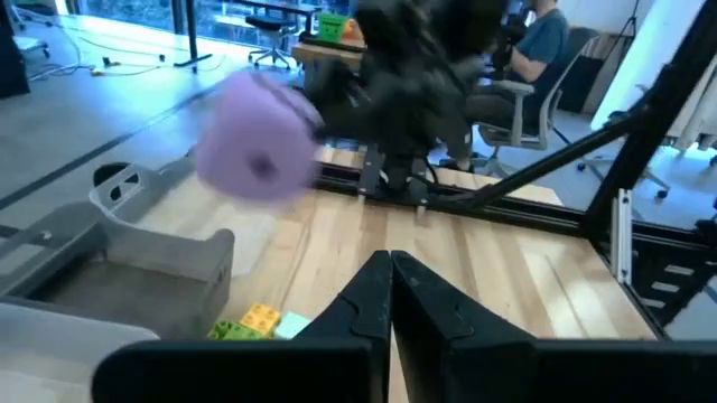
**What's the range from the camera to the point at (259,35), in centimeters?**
Depth: 446.2 cm.

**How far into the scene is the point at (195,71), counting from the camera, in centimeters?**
The depth is 401.1 cm.

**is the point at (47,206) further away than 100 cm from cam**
yes

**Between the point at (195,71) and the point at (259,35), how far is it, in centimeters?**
95.7 cm or so.

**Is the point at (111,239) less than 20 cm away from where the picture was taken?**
no

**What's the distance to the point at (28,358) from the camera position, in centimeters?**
It's roughly 31.6 cm from the lens.

